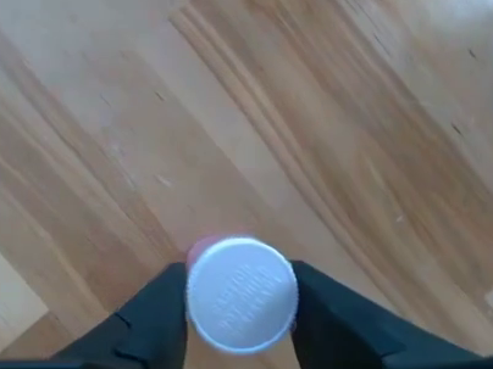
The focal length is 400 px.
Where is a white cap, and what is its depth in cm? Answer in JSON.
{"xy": [241, 289], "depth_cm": 9.2}
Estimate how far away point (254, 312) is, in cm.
9.2
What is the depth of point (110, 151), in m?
0.150
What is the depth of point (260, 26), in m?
0.157
